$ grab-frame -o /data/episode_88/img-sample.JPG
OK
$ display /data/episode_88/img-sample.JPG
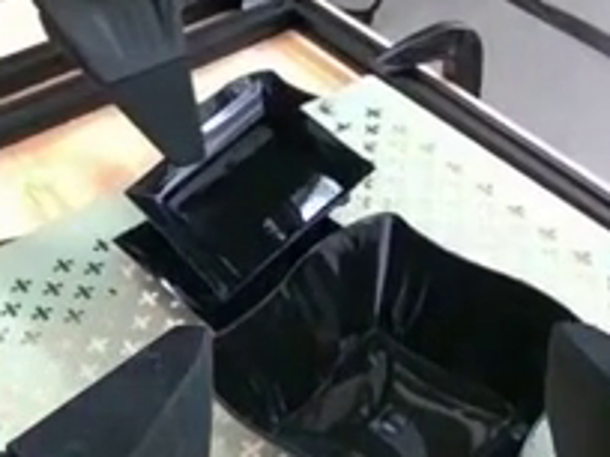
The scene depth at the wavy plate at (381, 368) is 29 centimeters.
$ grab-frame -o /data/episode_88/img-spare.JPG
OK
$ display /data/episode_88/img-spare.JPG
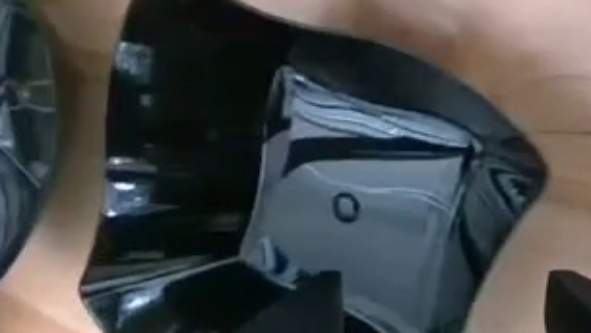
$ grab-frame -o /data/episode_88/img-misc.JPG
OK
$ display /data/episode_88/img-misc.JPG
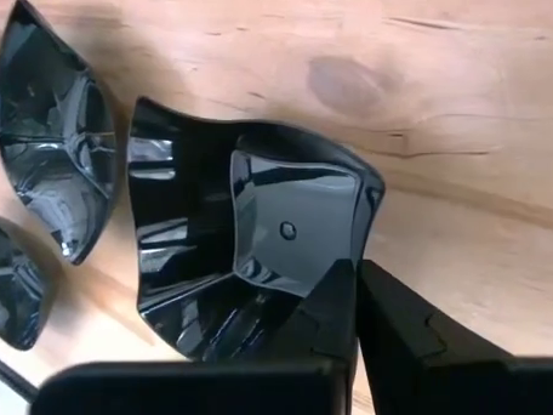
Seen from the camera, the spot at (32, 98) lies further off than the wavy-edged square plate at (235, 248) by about 4 centimeters.
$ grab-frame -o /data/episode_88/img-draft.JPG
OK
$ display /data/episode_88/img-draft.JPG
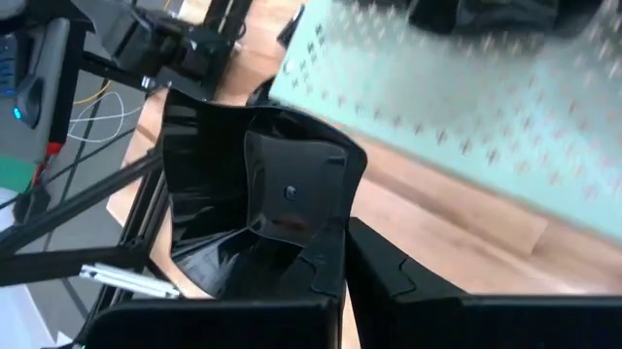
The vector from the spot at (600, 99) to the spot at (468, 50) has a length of 8 centimeters.
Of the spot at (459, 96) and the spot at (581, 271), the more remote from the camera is the spot at (581, 271).
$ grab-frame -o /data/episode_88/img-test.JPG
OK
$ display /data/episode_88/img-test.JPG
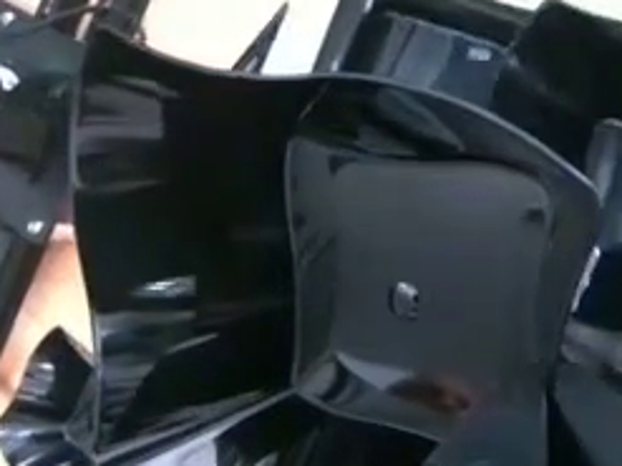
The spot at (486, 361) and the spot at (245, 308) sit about 4 centimeters from each other.
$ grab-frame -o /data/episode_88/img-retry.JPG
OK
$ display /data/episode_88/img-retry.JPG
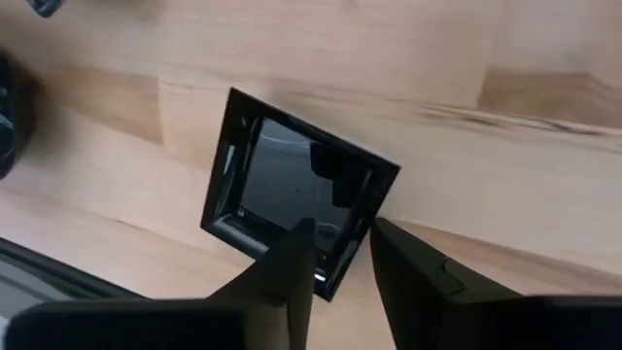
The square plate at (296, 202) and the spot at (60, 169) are 15 centimeters apart.
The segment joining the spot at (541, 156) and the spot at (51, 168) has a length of 24 centimeters.
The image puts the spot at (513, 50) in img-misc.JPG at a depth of 9 centimeters.
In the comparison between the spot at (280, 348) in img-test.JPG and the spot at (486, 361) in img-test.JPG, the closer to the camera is the spot at (486, 361) in img-test.JPG.
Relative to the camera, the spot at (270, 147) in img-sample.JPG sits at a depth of 36 centimeters.
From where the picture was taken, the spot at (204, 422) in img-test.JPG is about 14 centimeters away.
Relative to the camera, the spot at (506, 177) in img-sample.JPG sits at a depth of 38 centimeters.
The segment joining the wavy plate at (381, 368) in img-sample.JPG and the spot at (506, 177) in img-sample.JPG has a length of 12 centimeters.
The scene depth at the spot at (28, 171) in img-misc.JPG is 19 centimeters.
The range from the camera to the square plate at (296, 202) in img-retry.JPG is 11 centimeters.
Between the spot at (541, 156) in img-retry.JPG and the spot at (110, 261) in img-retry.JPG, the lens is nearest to the spot at (541, 156) in img-retry.JPG.
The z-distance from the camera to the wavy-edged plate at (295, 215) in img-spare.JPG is 12 centimeters.
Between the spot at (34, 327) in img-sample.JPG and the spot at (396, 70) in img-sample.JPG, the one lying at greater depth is the spot at (396, 70) in img-sample.JPG.
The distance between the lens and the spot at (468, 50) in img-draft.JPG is 20 centimeters.
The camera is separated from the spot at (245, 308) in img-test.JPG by 14 centimeters.
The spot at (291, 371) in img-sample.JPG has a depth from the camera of 28 centimeters.
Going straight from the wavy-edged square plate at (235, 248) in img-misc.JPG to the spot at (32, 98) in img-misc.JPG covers 11 centimeters.
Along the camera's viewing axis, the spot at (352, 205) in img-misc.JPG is 11 centimeters out.
